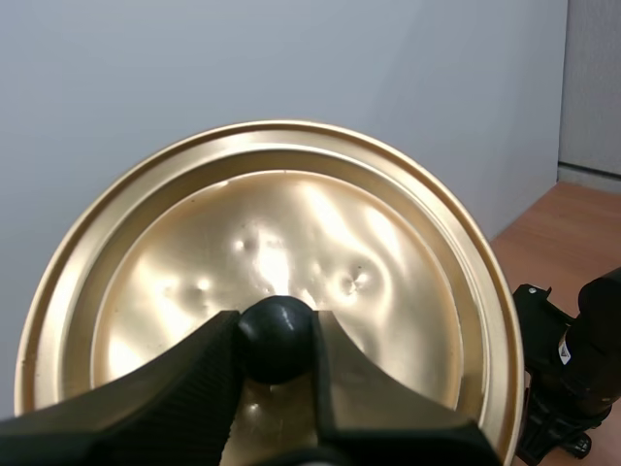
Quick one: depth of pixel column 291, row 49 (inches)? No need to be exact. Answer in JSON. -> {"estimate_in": 14}
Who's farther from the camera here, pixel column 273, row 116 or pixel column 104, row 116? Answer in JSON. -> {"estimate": "pixel column 273, row 116"}
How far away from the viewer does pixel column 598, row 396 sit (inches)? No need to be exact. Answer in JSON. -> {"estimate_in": 12}
